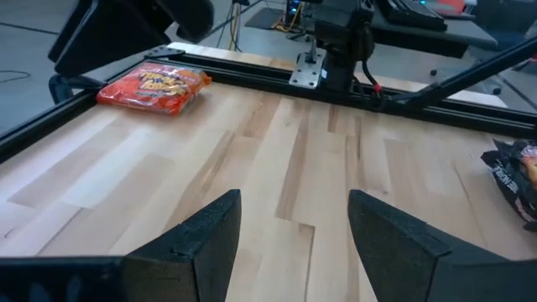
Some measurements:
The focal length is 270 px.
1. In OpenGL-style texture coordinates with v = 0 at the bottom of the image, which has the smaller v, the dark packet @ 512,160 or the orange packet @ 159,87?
the dark packet
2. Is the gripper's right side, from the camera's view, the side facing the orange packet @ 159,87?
no
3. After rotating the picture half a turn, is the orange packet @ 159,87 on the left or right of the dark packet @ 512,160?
right
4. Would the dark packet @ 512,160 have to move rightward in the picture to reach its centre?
no
